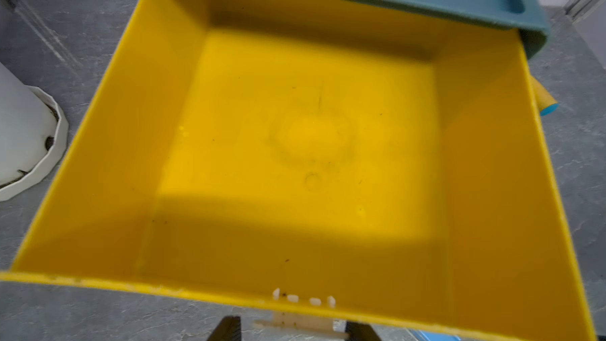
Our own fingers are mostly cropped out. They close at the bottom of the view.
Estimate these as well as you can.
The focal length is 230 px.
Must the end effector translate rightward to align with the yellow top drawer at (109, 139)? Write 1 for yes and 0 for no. 0
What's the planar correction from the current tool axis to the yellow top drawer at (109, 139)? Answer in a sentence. It's 0.075 m left and 0.066 m up in the gripper's frame.
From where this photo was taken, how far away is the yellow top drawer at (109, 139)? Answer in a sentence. The camera depth at the yellow top drawer at (109, 139) is 0.095 m.
